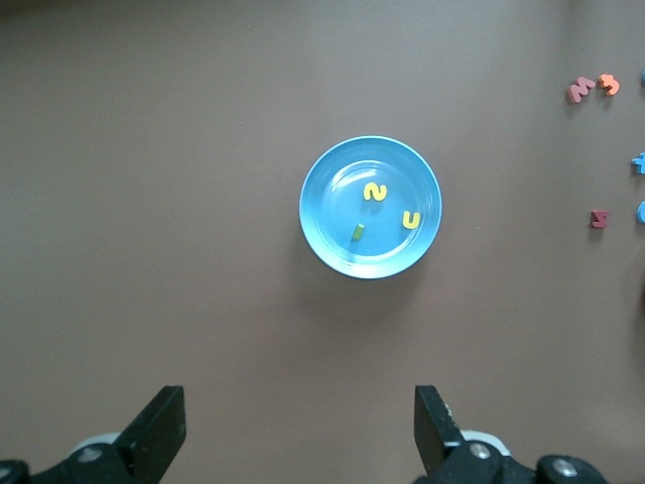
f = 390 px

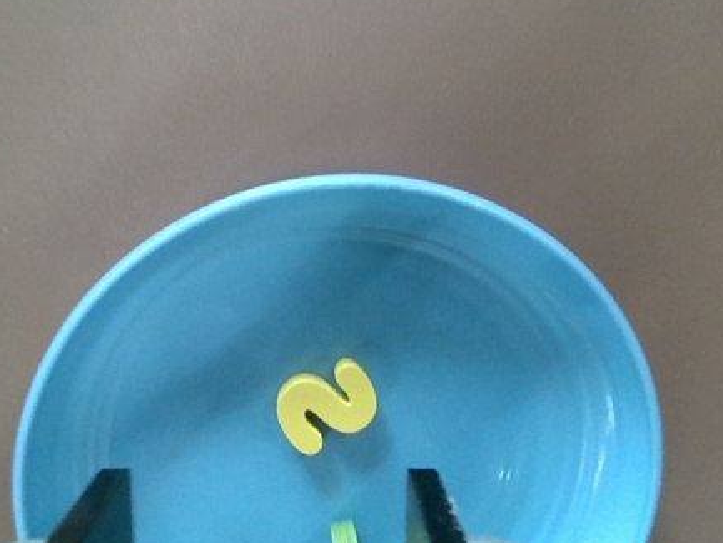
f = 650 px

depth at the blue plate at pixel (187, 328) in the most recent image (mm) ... 195
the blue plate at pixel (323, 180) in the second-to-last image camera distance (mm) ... 546
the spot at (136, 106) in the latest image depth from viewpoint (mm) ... 188
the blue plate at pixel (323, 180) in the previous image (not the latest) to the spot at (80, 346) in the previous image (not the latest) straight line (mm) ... 442
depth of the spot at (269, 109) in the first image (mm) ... 550
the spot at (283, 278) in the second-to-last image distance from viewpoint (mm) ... 576
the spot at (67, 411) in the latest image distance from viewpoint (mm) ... 185
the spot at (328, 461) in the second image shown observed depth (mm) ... 216
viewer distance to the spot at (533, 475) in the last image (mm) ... 225
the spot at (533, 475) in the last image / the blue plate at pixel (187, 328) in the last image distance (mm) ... 126
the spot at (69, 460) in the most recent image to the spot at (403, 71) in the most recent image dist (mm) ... 155
